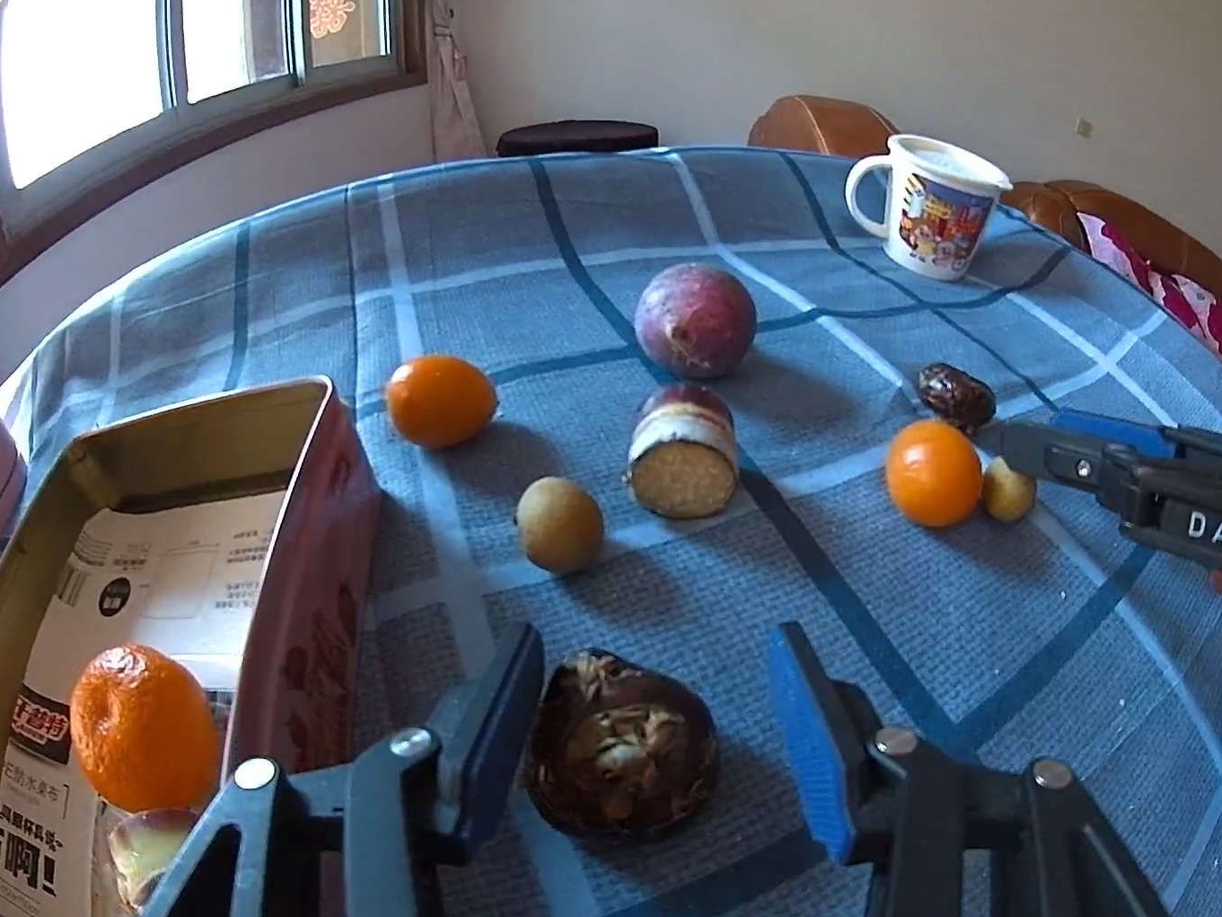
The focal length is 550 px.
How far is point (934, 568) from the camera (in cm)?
17.0
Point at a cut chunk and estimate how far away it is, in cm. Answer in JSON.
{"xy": [683, 460], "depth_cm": 16.5}
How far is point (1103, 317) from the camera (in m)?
0.30
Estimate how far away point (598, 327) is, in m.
0.27
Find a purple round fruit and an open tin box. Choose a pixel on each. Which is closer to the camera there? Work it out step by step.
Purple round fruit: pixel (696, 320), depth ~ 21.0 cm
Open tin box: pixel (310, 456), depth ~ 12.6 cm
Comparison: 12.6 < 21.0
Answer: open tin box
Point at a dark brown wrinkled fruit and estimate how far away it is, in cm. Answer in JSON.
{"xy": [619, 753], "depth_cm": 10.0}
